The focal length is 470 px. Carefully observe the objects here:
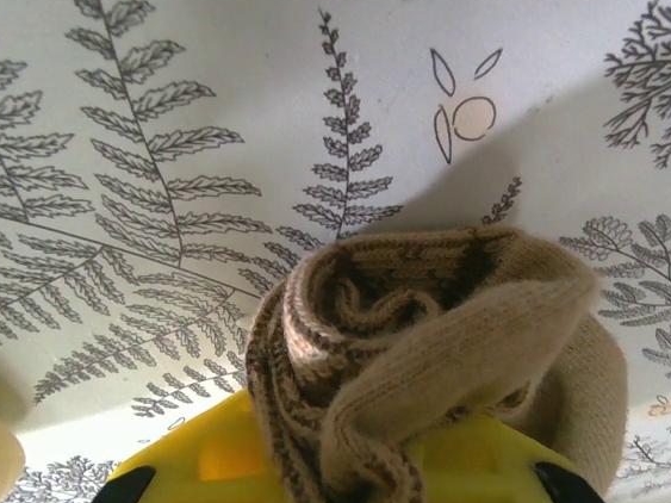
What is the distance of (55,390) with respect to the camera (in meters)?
0.10

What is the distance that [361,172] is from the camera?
7.7 centimetres

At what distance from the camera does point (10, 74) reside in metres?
0.06

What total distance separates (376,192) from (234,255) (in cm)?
2.8

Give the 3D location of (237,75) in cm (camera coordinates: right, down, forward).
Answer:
(-1.4, -2.5, 6.4)

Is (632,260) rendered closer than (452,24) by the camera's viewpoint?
No

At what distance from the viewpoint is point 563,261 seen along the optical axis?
7.6 centimetres

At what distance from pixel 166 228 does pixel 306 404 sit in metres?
0.04

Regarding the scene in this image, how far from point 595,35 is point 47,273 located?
97 millimetres

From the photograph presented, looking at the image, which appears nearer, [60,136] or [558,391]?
[60,136]

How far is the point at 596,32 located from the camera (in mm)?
66

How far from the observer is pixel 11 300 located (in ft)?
0.28

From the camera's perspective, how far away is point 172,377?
0.10 metres

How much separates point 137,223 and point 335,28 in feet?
0.15

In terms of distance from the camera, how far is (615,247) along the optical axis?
0.10 m

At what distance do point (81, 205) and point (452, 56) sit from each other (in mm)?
62

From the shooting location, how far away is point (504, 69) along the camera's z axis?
0.223ft

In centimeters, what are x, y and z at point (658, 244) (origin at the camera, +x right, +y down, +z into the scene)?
(6.8, -0.1, 9.7)

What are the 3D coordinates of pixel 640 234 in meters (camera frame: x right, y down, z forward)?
(0.062, -0.004, 0.094)

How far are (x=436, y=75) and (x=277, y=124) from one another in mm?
25
